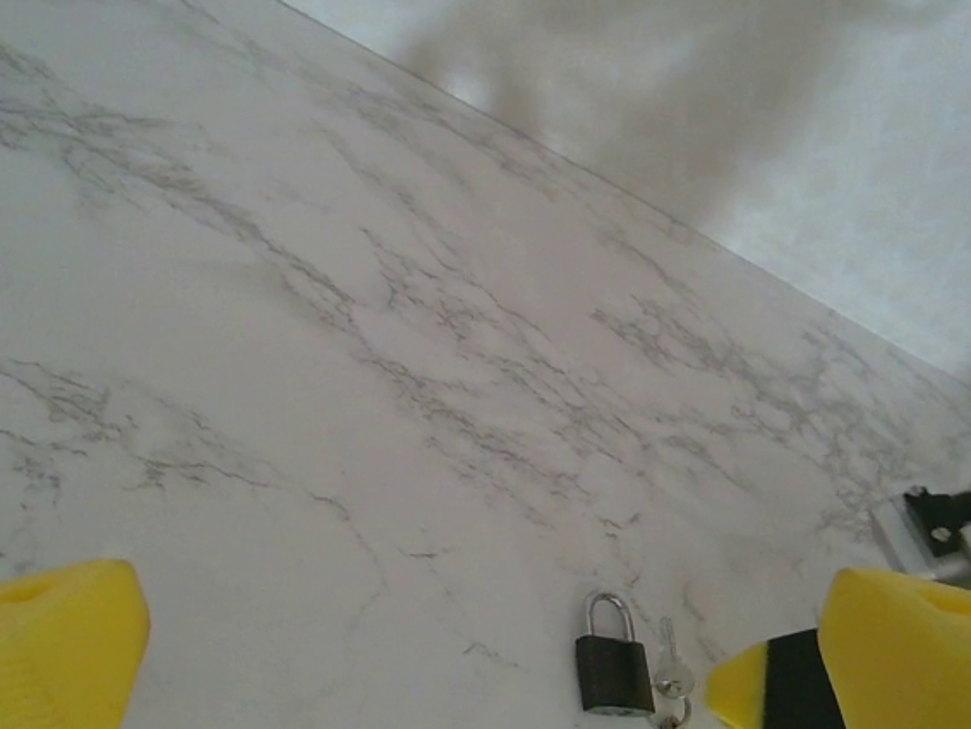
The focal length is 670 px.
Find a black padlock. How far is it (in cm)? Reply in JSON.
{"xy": [613, 676], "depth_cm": 26.8}
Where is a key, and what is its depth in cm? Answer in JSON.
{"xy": [675, 678], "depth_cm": 29.7}
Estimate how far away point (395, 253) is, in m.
0.36
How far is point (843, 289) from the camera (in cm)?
62.8
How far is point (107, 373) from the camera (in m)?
0.24
